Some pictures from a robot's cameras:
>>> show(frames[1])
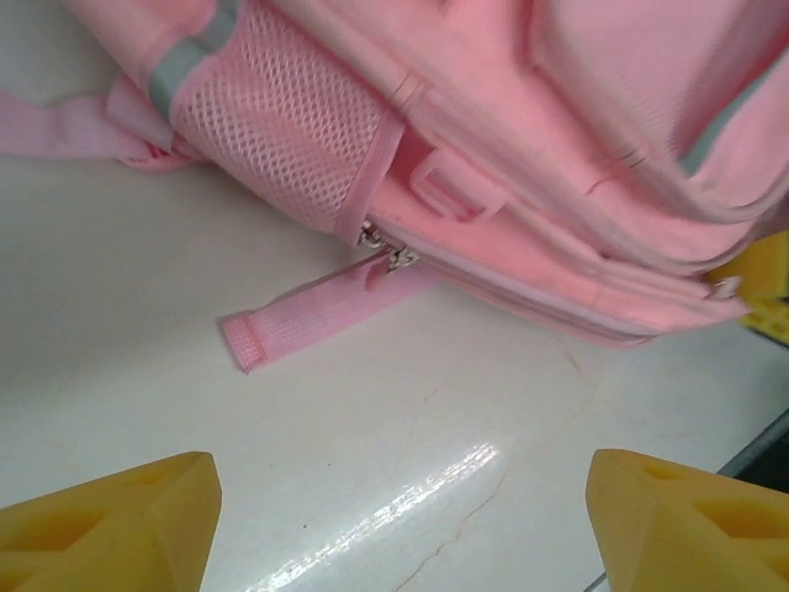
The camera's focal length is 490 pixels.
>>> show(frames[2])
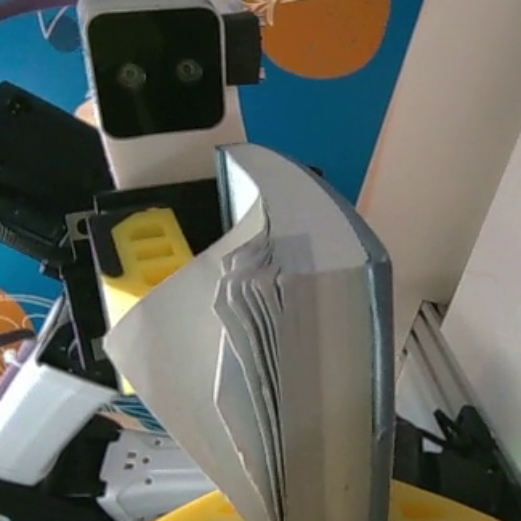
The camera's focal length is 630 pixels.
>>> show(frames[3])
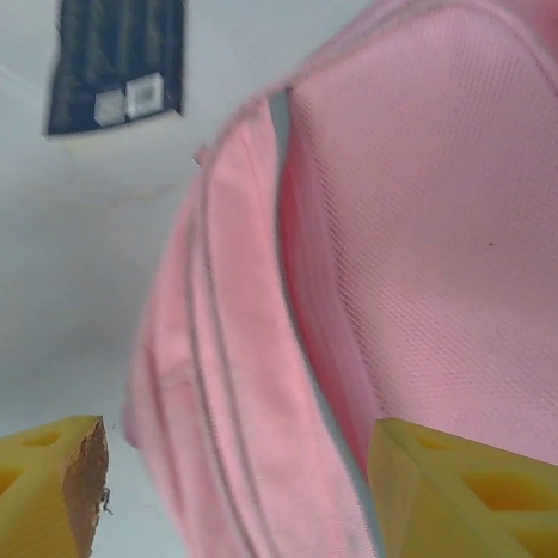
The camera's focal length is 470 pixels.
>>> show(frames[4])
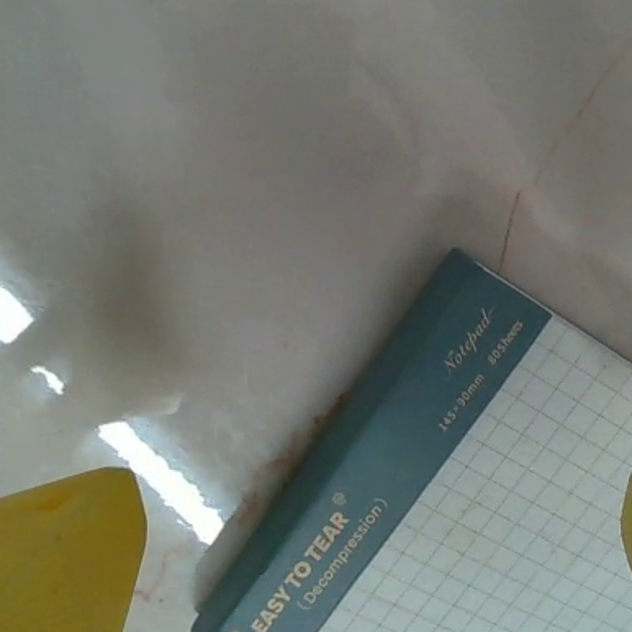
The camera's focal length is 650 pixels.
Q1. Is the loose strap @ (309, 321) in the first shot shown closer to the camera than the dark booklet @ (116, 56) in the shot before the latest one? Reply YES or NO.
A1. YES

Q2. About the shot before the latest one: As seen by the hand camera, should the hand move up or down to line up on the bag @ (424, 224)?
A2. up

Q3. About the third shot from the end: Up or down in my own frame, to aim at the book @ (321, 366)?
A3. up

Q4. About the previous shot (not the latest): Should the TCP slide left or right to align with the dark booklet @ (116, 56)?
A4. left

